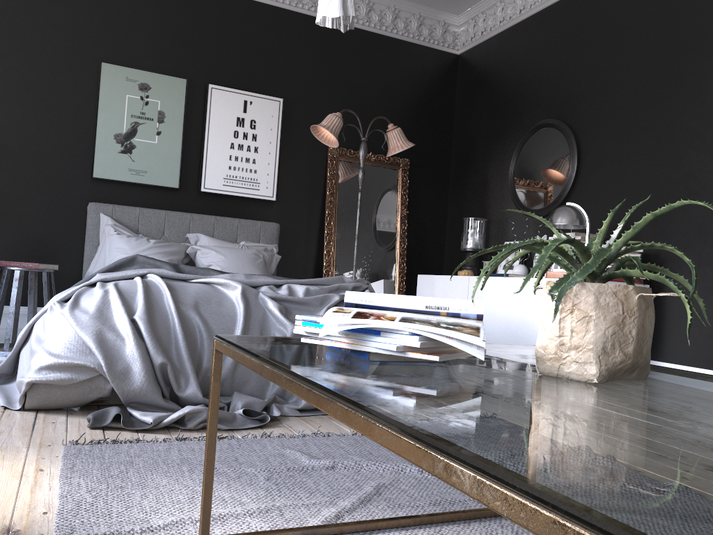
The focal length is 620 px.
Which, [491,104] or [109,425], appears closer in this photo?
[109,425]

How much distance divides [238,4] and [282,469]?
5264 mm

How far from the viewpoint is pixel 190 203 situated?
6023 mm

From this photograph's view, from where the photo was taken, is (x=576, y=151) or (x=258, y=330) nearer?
(x=258, y=330)

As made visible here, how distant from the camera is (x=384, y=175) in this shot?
270 inches

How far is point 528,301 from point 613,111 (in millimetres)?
1746

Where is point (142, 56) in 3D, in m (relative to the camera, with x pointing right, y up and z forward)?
(-2.01, 2.10, 5.81)

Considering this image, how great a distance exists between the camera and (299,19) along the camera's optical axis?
21.2ft

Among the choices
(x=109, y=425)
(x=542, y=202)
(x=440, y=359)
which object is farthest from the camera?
(x=542, y=202)

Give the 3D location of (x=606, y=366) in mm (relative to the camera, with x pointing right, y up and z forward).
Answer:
(474, -164, 1169)

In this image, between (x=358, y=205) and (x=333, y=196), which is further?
(x=333, y=196)

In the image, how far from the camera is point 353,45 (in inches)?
264

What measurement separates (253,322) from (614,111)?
11.6 feet

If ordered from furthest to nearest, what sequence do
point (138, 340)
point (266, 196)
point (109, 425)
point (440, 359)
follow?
point (266, 196)
point (138, 340)
point (109, 425)
point (440, 359)

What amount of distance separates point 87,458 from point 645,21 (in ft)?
16.3

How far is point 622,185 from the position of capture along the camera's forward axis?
195 inches

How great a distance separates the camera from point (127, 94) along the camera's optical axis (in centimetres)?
572

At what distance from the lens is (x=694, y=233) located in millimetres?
4356

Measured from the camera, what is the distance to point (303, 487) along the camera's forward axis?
215 cm

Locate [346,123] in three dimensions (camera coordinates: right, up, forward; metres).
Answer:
(-0.11, 1.69, 6.70)

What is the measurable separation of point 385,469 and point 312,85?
502 centimetres

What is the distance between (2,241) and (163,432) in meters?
3.56

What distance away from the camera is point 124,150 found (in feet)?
18.7
